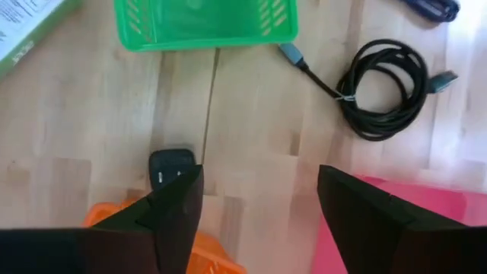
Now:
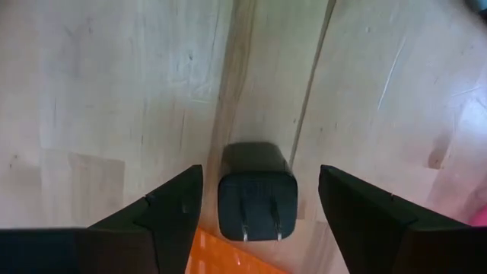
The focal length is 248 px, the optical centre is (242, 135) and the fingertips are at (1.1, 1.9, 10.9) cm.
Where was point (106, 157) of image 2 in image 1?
[79, 159]
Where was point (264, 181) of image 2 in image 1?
[175, 156]
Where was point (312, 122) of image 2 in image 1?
[213, 130]
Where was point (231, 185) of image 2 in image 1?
[156, 158]
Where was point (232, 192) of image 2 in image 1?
[157, 163]
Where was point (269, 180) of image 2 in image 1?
[178, 155]
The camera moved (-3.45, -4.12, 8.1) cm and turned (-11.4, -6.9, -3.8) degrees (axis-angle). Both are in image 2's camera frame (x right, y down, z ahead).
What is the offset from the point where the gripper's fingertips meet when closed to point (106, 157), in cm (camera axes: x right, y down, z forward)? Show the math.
In image 1: (79, 159)
Lens distortion: small
Without the rotation = (79, 159) rotated by (11.4, 6.9, 3.8) degrees = (119, 100)
Shift in y = 100 - 157 = -57 px
Pixels from centre = 100 - 135 = -35 px
Depth = (focal length * move down - pixels from centre * move ahead) / shift = (248 * (-4.12) - (-35) * 8.1) / (-57) = (-1021.76 - (-283.5)) / (-57) = -738.26 / (-57) = 13.0 cm
Right of the camera = (x - centre x) * depth / focal length = (106 - 242) * 13.0 / 248 = -7.1 cm
Down from the camera = (y - centre y) * depth / focal length = (157 - 135) * 13.0 / 248 = 1.2 cm
From the fingertips = (right, down, depth) - fingertips = (-7.1, 1.2, 13.0) - (1.1, 1.9, 10.9) = (-8.2, -0.7, 2.1) cm
Would closing now pinch that exact spot? no
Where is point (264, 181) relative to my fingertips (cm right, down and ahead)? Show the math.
In image 1: (175, 156)
Lens distortion: small
Without the rotation = (175, 156) rotated by (11.4, 6.9, 3.8) degrees = (206, 103)
Shift in y = 103 - 181 = -78 px
Pixels from centre = 103 - 135 = -32 px
Depth = (focal length * move down - pixels from centre * move ahead) / shift = (248 * (-4.12) - (-32) * 8.1) / (-78) = (-1021.76 - (-259.2)) / (-78) = -762.56 / (-78) = 9.8 cm
Right of the camera = (x - centre x) * depth / focal length = (264 - 242) * 9.8 / 248 = 0.9 cm
Down from the camera = (y - centre y) * depth / focal length = (181 - 135) * 9.8 / 248 = 1.8 cm
From the fingertips = (right, down, depth) - fingertips = (0.9, 1.8, 9.8) - (1.1, 1.9, 10.9) = (-0.2, -0.1, -1.1) cm
Would closing now pinch that exact spot? yes
